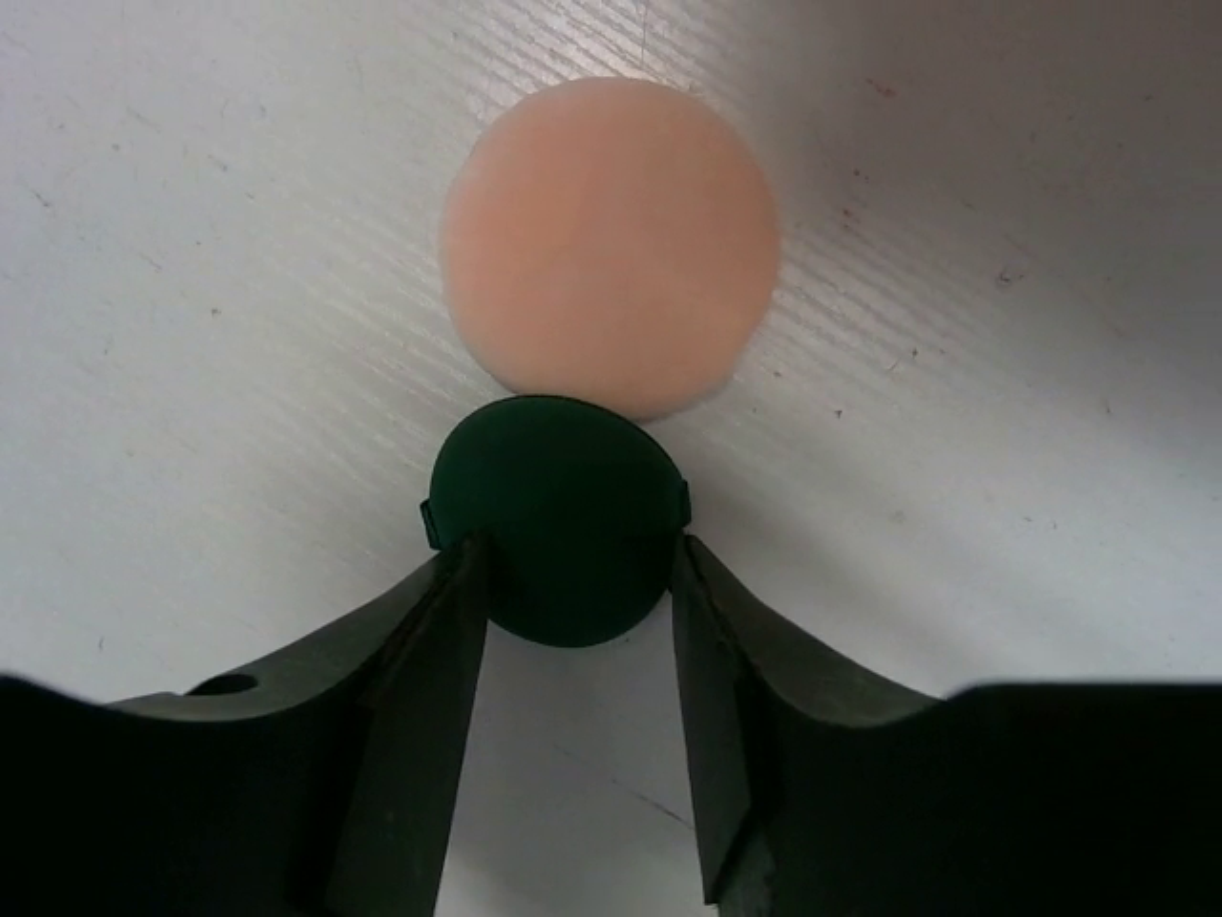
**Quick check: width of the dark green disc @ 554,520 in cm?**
4.8

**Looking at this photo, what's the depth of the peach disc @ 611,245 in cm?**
13.5

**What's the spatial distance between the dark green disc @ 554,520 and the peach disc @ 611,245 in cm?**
5.2

